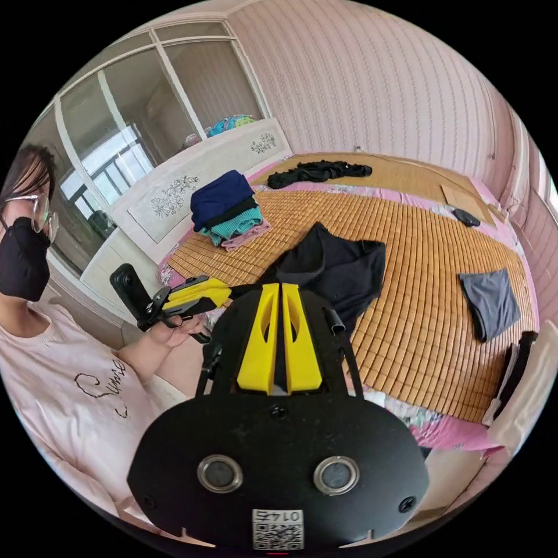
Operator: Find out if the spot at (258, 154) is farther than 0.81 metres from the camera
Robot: Yes.
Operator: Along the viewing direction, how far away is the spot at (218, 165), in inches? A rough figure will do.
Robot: 52 inches.
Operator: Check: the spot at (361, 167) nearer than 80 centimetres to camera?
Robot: No.
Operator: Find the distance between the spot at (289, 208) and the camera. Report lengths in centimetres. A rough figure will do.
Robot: 101 centimetres.
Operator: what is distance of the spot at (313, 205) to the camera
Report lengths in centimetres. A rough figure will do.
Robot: 95 centimetres.
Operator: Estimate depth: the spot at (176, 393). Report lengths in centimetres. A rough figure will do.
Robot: 40 centimetres.
